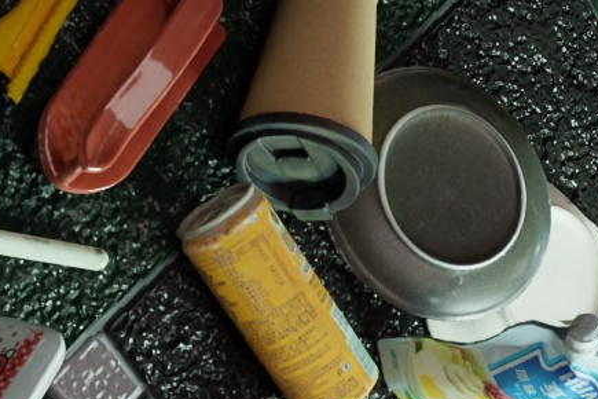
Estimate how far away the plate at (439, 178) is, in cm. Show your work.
Edges: (439, 69), (439, 320)
Real size ≈ 16.8 cm
Size in pixels = 320 - 69 = 251 px
Focal length ≈ 1260 px
Distance = focal length * real size / size in pixels = 1260 * 16.8 / 251 = 84.3 cm
